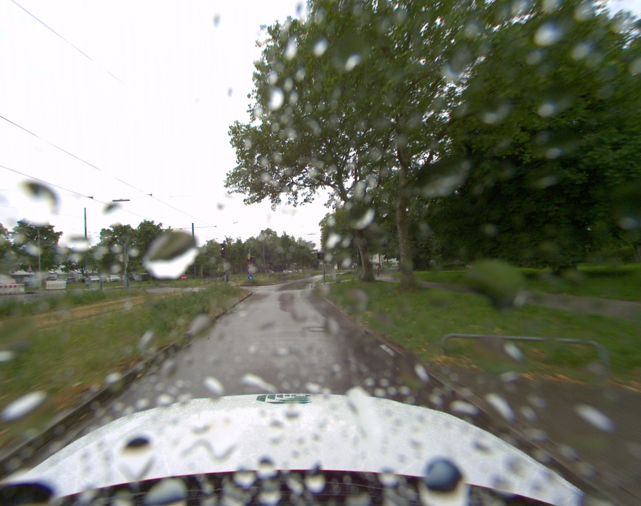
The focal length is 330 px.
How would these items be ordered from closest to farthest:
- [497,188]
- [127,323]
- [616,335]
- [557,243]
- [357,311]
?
[616,335]
[127,323]
[357,311]
[557,243]
[497,188]

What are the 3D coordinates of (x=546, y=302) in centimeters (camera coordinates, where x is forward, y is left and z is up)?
(1088, -666, -150)

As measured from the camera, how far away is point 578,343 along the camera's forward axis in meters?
4.97

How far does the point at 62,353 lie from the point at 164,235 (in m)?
52.3

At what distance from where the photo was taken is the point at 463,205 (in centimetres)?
2230

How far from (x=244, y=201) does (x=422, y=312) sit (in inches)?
566

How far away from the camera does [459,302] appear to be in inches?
441

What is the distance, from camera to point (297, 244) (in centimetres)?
6045

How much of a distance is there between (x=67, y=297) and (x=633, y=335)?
21.0 m

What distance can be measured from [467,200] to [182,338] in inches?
883

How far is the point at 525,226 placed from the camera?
19554 millimetres

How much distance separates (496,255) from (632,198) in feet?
21.0

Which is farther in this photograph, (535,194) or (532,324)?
(535,194)

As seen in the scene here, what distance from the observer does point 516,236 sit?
19.3 m

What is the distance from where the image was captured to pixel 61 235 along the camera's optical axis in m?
37.8

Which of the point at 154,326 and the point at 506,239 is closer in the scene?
the point at 154,326

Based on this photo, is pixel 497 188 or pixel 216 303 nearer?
pixel 216 303

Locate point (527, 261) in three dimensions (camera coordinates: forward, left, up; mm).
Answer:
(18718, -10503, -457)

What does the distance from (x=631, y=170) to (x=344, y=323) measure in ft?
51.8

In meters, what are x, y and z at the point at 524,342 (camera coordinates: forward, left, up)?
(6.02, -3.37, -1.50)

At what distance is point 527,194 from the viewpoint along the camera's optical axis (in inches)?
760

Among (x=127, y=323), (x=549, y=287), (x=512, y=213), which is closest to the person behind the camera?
(x=127, y=323)

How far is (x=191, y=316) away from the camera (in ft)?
29.6
